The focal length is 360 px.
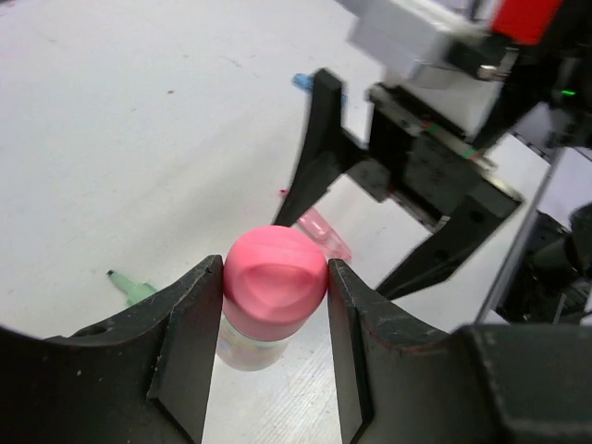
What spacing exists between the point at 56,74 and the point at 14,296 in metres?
0.28

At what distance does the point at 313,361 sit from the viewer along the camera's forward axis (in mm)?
369

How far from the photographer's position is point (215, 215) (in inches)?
16.29

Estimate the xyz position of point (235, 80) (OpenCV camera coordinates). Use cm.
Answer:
(-7.6, -20.6, 51.3)

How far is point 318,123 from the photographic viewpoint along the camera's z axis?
0.740 feet

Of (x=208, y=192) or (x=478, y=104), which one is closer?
(x=478, y=104)

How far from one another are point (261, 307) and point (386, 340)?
0.242 feet

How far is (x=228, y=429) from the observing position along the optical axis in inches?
12.77

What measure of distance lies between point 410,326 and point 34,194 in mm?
416

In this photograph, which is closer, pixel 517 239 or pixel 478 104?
pixel 478 104

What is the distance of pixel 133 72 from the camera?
47.3cm

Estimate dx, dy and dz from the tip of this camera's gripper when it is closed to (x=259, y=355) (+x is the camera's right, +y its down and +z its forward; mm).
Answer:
(-8, 43, 18)

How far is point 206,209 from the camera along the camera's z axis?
414mm

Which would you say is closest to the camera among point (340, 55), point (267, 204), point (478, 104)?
point (478, 104)

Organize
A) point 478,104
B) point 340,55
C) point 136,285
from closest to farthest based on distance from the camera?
point 478,104, point 136,285, point 340,55

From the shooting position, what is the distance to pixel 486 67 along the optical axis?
135mm

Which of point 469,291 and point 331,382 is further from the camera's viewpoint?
point 469,291

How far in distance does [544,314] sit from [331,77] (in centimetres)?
44.2

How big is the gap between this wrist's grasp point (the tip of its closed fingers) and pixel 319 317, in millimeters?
259

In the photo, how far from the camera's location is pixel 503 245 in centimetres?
50.4

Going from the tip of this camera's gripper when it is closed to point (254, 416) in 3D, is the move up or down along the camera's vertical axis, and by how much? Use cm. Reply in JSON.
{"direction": "down", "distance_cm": 16.0}

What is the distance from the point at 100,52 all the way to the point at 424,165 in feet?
1.53

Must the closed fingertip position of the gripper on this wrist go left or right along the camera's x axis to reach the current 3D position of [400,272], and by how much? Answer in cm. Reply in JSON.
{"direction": "right", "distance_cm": 7.2}

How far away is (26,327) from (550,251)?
0.59m

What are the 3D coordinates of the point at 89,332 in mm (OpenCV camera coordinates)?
(-41, 22, 75)

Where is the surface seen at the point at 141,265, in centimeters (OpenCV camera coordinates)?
(-15.0, 4.1, 36.8)

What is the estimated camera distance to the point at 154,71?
1.583 ft
